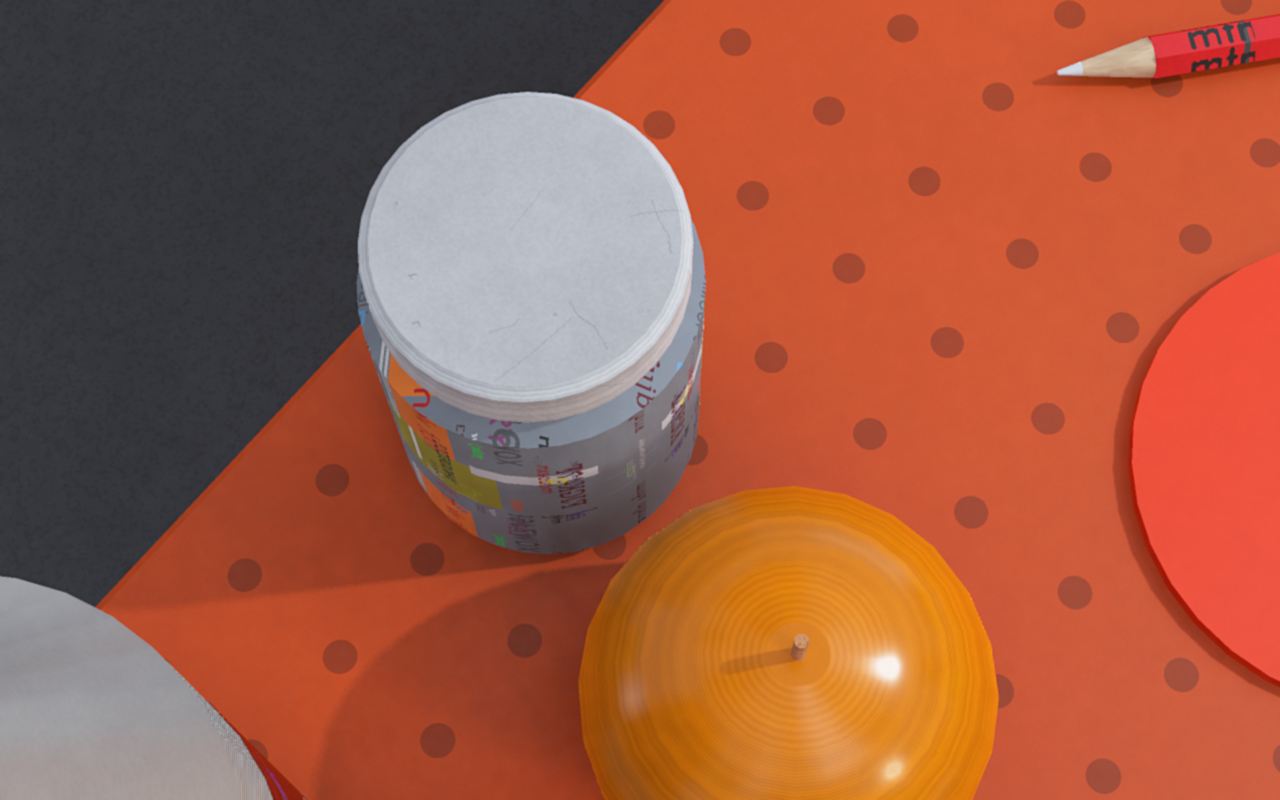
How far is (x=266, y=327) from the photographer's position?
1.391m

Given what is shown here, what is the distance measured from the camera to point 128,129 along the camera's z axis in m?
1.436

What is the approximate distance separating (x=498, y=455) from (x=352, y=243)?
40.62 inches

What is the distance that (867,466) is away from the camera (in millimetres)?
471

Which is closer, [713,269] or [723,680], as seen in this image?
[723,680]

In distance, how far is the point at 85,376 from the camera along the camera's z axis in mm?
1381

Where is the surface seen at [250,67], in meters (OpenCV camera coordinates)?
(-0.257, -0.219, 1.450)

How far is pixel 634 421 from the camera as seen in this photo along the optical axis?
395mm

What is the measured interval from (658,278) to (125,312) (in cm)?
106.9

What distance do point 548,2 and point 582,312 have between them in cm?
111.7

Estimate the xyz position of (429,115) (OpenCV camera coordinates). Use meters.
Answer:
(-0.138, -0.186, 1.437)

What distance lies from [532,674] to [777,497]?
0.258 ft

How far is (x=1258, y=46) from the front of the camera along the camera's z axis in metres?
0.493

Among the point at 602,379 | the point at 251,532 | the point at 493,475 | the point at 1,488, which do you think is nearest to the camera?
the point at 602,379

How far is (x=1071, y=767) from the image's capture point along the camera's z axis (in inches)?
17.70

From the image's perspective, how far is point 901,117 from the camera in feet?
1.632

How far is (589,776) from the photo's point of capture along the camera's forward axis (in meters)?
0.450

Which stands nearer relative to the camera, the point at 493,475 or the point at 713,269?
the point at 493,475

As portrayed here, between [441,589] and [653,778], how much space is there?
0.293 ft

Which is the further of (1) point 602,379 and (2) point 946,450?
(2) point 946,450

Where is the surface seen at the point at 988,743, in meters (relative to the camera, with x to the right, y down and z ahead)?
(0.064, 0.063, 0.404)

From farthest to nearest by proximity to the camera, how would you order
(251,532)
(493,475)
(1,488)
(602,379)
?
(1,488), (251,532), (493,475), (602,379)

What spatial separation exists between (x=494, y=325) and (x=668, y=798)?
90mm
